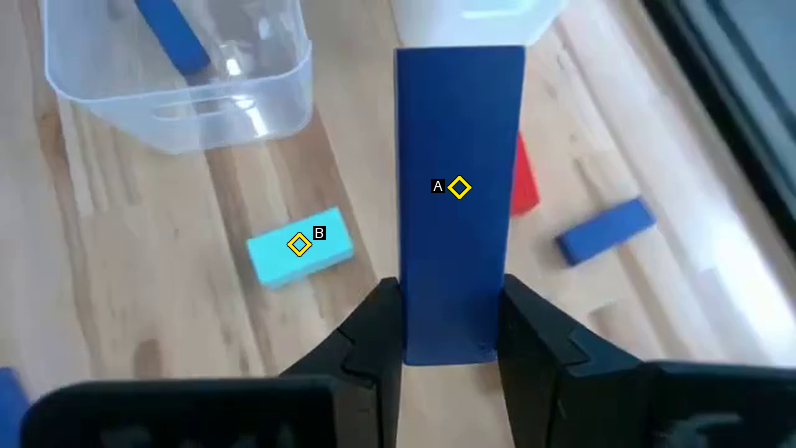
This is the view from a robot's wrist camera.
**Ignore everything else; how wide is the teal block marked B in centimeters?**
About 3.5cm.

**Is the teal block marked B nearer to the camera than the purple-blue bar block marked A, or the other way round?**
That's the purple-blue bar block.

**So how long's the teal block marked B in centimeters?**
Maybe 6.1cm.

